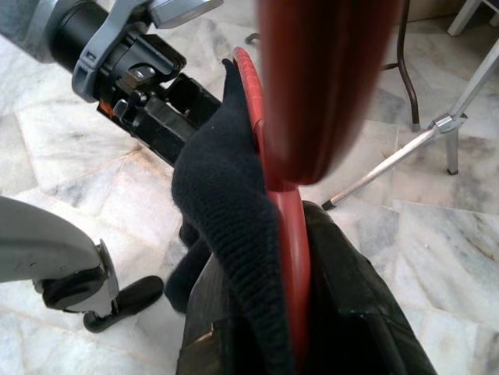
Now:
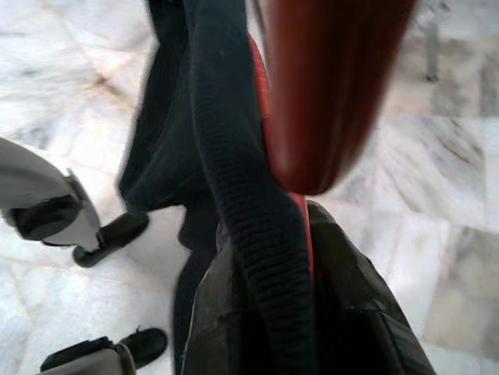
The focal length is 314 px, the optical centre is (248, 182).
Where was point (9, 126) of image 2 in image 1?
[50, 182]
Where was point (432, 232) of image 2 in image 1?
[457, 333]
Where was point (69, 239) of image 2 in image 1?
[87, 306]
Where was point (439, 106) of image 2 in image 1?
[460, 199]
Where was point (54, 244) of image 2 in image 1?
[72, 311]
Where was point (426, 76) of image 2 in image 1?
[447, 170]
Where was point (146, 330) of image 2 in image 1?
out of view
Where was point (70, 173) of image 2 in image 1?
[101, 243]
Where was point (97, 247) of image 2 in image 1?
[109, 313]
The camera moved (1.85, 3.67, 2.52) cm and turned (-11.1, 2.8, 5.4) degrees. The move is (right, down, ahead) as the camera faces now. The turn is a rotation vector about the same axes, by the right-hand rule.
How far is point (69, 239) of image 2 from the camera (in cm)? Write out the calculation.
Same point in image 1: (87, 306)
Lens distortion: small
Corrected for the turn = (87, 306) rotated by (11.1, -2.8, -5.4) degrees = (87, 257)
Parallax in x = 87 - 69 = 18 px
Pixels from centre = 87 - 248 = -161 px
Depth = (focal length · move right - pixels from centre · move ahead) / parallax = (314 · 1.85 - (-161) · 2.52) / 18 = (580.9 - (-405.72)) / 18 = 986.62 / 18 = 54.8 cm
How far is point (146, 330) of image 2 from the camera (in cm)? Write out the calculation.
Same point in image 1: out of view, so can't triangulate
Depth by eye ≈ 71.1 cm
